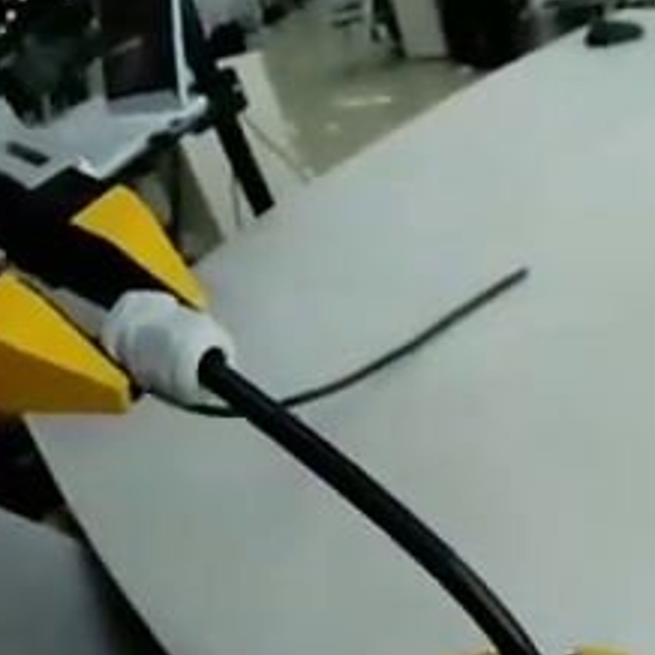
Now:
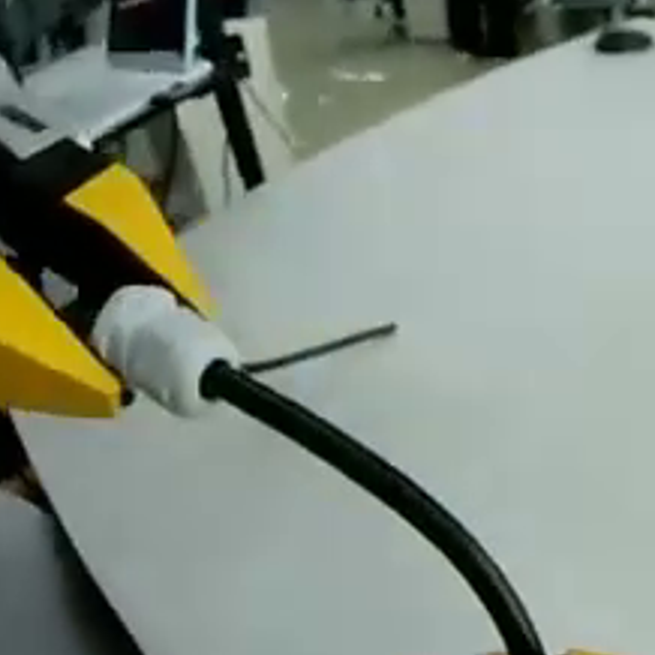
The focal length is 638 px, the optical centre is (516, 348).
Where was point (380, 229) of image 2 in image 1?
[387, 239]
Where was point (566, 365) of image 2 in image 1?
[578, 348]
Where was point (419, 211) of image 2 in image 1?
[424, 218]
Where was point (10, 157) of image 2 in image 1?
[19, 189]
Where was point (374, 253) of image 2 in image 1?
[383, 263]
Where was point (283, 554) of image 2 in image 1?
[312, 558]
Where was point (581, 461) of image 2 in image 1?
[599, 439]
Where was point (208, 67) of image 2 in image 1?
[204, 101]
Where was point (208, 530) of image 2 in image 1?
[238, 542]
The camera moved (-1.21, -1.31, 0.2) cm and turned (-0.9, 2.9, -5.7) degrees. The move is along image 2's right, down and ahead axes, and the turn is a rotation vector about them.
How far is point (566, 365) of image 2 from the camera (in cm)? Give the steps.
Same point in image 1: (578, 348)
Lens distortion: small
Corrected for the turn = (578, 348) rotated by (0.9, -2.9, 5.7) degrees = (546, 343)
Shift in y = 343 - 365 = -22 px
Pixels from centre = 343 - 348 = -5 px
Depth = (focal length * move down - pixels from centre * move ahead) / shift = (638 * (-1.31) - (-5) * 0.2) / (-22) = (-835.78 - (-1)) / (-22) = -834.78 / (-22) = 37.9 cm
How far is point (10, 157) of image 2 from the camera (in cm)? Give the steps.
Same point in image 1: (19, 189)
Lens distortion: too large to triangulate
Depth ≈ 12.0 cm
